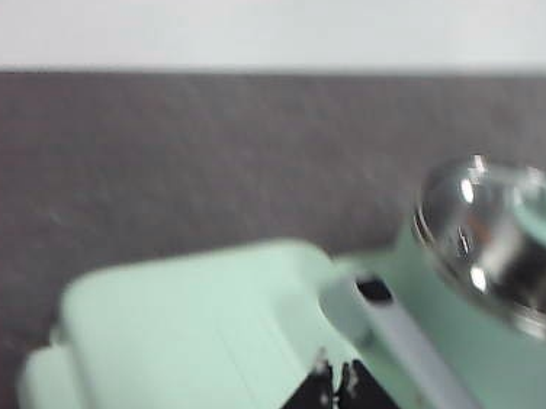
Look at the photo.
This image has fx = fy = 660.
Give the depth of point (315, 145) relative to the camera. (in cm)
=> 69.6
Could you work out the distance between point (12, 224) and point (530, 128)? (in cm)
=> 64.7
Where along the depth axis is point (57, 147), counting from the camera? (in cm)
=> 59.6
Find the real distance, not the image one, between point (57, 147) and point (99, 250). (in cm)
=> 13.5
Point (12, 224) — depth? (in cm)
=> 50.9
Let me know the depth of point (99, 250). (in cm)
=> 50.6
